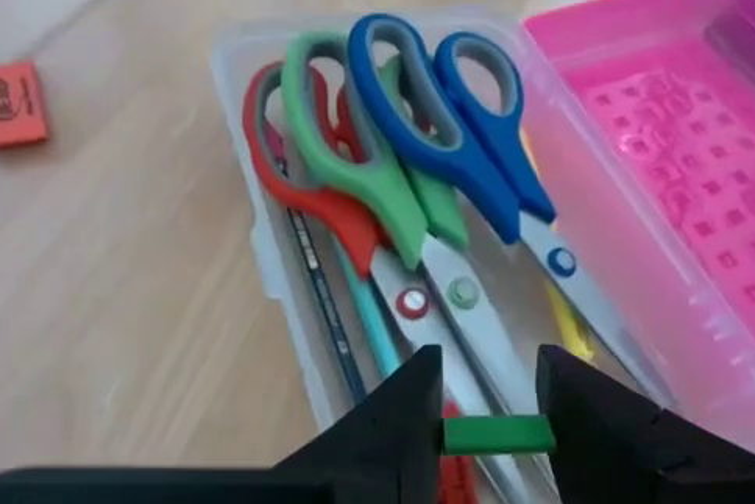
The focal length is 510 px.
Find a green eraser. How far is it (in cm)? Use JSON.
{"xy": [476, 436], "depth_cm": 9.0}
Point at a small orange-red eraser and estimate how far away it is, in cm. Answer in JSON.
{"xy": [8, 108], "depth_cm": 19.2}
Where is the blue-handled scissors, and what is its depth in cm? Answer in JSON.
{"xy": [473, 155], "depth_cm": 17.6}
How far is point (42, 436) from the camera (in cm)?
14.1
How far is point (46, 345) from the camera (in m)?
0.154
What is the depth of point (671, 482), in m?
0.055
